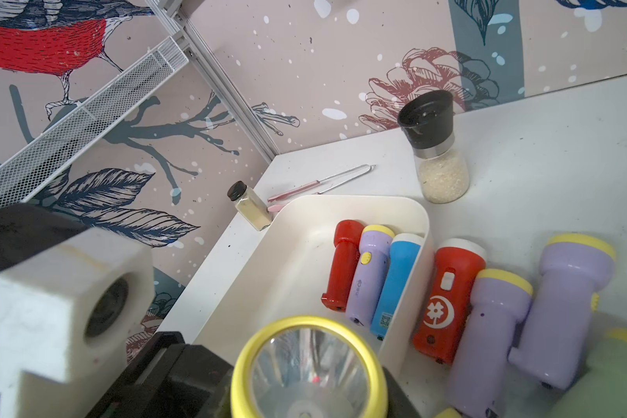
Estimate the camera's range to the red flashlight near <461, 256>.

0.272 m.

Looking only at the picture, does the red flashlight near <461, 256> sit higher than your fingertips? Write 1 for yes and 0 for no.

1.

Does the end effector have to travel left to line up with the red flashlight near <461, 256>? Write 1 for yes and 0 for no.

0

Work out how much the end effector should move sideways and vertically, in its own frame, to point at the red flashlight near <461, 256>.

0.158 m to the right; 0.055 m down.

